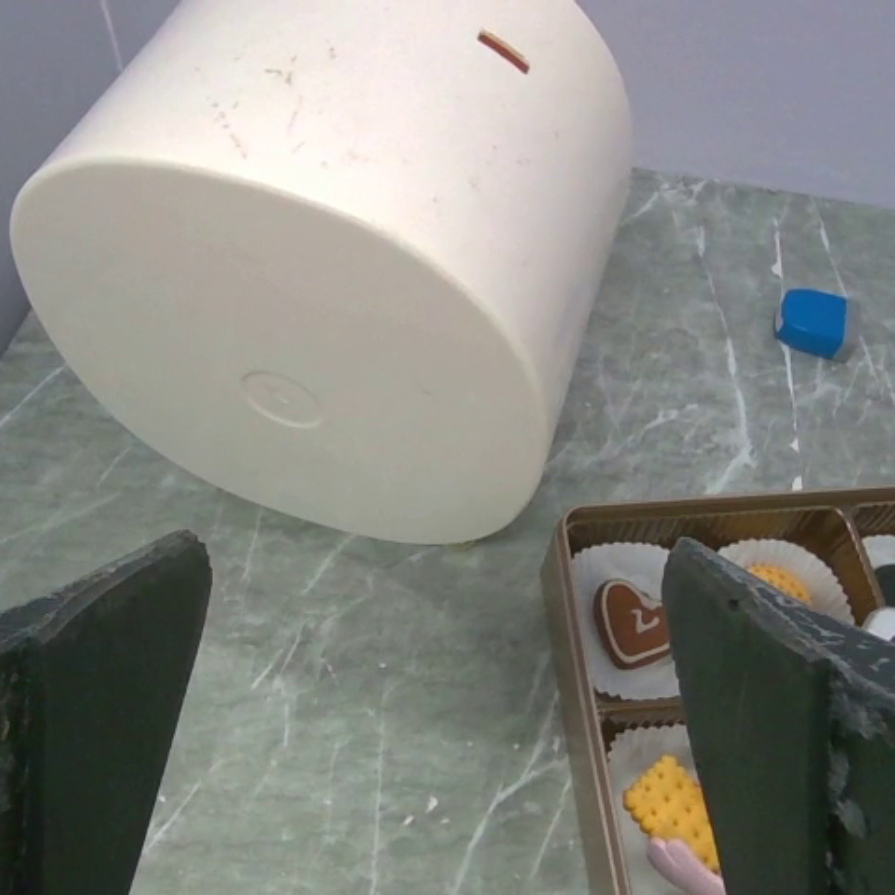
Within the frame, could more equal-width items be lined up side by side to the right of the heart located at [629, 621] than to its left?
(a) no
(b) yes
a
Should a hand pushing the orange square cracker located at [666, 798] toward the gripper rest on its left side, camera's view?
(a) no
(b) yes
a
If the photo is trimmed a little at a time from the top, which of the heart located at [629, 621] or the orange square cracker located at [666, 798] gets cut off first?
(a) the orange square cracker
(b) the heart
b
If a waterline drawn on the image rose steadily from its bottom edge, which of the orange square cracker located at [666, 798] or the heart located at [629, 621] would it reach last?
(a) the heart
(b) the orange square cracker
a
